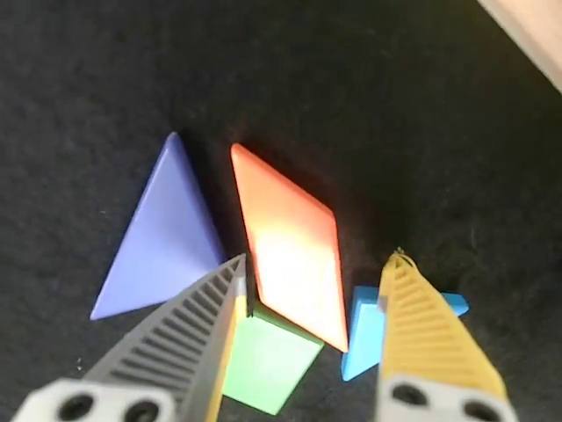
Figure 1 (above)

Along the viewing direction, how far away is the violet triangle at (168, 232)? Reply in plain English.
The camera is 4.5 inches from the violet triangle at (168, 232).

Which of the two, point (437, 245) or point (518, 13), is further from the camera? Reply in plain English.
Probably point (437, 245).

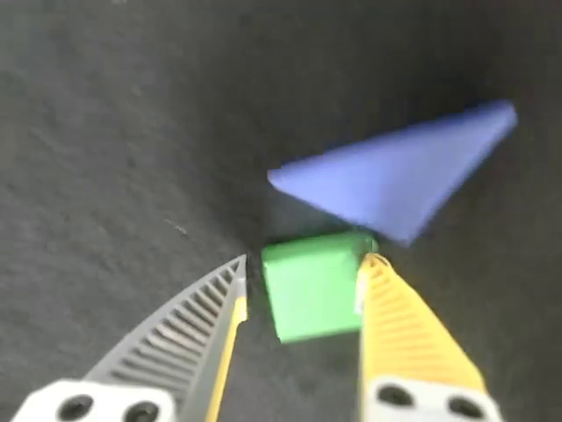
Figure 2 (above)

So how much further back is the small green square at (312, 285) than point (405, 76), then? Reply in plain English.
That's about 1.0 inches.

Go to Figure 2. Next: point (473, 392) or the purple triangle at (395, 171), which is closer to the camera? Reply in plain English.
It looks like point (473, 392) is nearer.

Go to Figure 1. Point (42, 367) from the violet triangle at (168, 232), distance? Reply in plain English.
Estimated: 3.1 inches.

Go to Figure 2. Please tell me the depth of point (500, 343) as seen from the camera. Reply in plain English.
6.4 inches, roughly.

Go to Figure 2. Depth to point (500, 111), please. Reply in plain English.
3.9 inches.

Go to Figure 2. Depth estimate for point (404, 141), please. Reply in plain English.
It's 3.9 inches away.

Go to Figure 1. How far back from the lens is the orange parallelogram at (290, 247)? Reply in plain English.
Maybe 4.4 inches.

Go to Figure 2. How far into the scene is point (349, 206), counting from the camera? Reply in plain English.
Around 4.3 inches.

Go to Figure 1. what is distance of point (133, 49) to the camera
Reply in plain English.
The depth is 4.0 inches.

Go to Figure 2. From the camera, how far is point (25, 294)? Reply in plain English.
Estimated at 4.7 inches.

